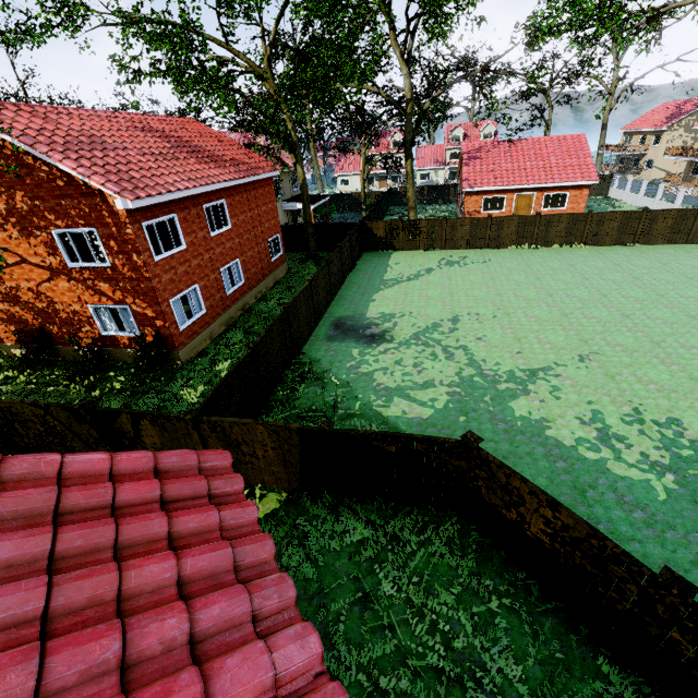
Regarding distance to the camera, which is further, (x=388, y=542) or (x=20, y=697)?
(x=388, y=542)

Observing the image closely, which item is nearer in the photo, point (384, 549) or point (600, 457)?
point (384, 549)

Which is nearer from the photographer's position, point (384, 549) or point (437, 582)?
point (437, 582)

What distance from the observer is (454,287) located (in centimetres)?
2072

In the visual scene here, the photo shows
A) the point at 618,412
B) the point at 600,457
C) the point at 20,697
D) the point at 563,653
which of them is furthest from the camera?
the point at 618,412

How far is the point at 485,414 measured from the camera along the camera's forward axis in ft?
36.5

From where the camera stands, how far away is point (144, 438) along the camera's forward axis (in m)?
9.24

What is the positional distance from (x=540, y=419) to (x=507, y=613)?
5.89m

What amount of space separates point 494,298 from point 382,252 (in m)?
12.0

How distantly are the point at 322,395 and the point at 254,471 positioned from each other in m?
4.05

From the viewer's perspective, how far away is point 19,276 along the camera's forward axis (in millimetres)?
14445

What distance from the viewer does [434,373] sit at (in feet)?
43.6

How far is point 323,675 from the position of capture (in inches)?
120

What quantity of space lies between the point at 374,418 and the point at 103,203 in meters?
11.8

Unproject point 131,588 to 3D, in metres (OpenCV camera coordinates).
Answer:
(-1.93, 2.12, 3.09)

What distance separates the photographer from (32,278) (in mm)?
14367

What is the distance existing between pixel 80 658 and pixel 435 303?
18.3 meters

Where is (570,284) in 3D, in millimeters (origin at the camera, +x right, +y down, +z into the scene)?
(12580, -3678, 19781)

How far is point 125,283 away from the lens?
13.5m

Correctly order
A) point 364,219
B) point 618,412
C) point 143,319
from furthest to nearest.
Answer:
point 364,219 > point 143,319 > point 618,412

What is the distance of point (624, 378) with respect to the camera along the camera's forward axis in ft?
39.8

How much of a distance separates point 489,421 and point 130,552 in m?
9.87

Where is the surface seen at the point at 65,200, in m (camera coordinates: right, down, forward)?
(-9.90, -5.21, 12.21)
